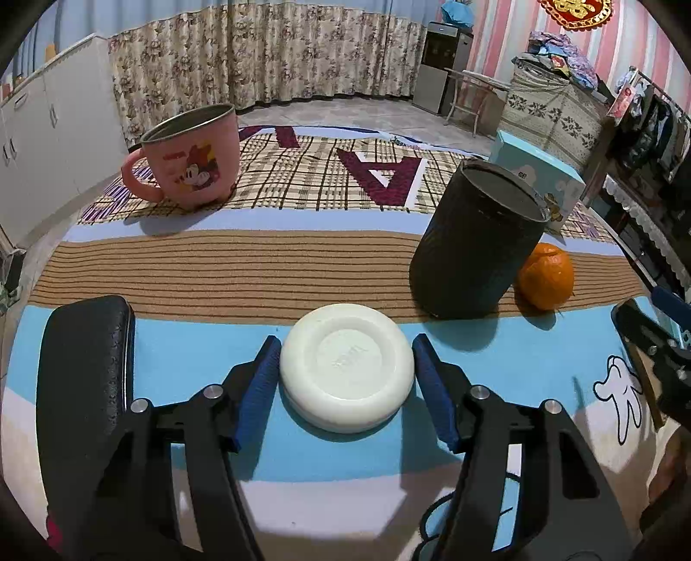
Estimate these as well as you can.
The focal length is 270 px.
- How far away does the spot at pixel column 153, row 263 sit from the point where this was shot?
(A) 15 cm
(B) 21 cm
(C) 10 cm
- (A)
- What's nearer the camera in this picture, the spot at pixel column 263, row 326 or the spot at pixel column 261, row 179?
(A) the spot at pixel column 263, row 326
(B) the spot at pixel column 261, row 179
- (A)
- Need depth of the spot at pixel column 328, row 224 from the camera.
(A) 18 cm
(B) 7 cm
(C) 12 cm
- (A)
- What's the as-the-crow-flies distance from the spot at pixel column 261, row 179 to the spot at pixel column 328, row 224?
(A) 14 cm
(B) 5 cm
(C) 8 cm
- (C)
